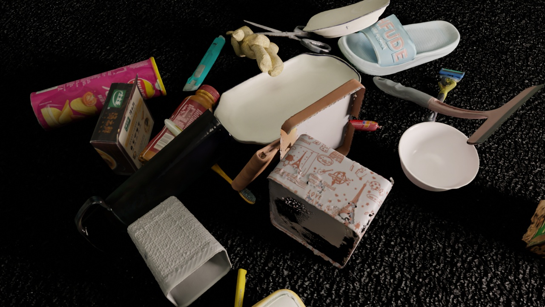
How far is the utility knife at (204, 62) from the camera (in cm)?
76.1
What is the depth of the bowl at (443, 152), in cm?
61.3
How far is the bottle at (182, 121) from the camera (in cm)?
65.4
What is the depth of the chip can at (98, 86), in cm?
68.5
